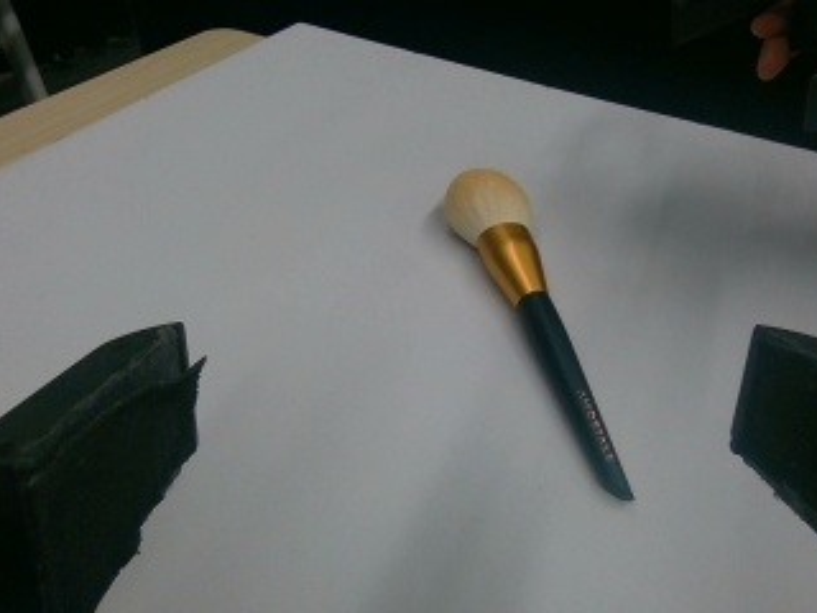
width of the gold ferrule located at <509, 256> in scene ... 2.4 centimeters
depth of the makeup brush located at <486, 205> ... 28.6 centimeters
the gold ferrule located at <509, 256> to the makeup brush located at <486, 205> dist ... 3.3 centimeters
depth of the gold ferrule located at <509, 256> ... 27.0 centimeters
